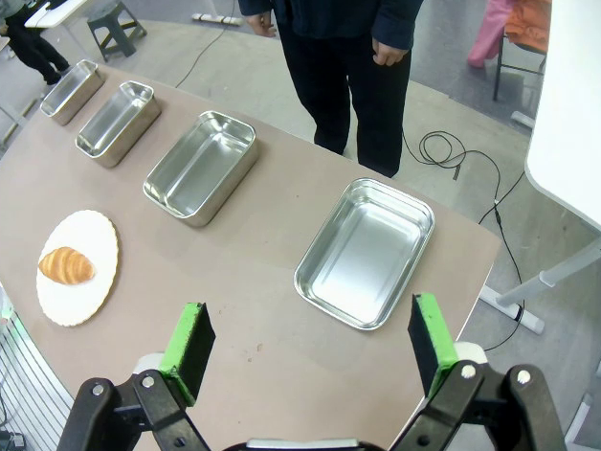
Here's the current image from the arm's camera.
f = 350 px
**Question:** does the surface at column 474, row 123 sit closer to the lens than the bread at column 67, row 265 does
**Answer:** No.

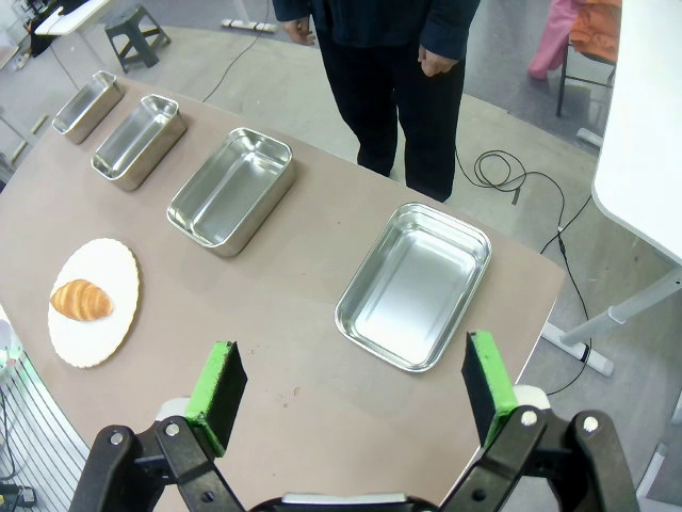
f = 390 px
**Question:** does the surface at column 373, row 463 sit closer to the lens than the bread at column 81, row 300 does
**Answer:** Yes.

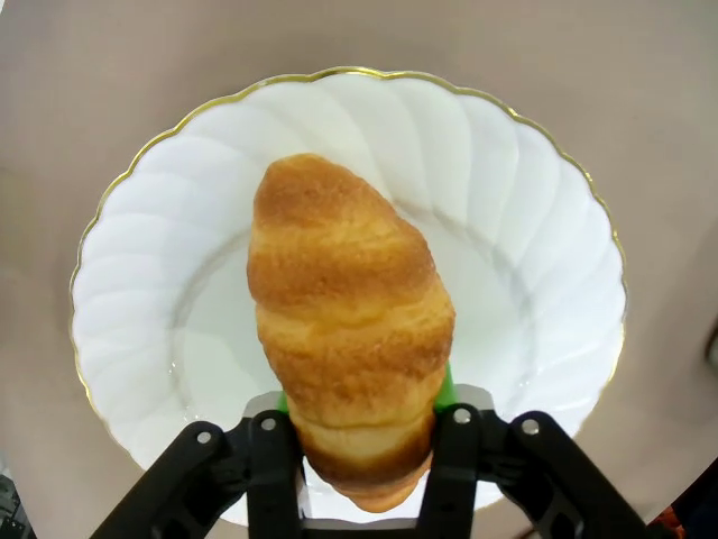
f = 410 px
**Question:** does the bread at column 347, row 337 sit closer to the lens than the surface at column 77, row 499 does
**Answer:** Yes.

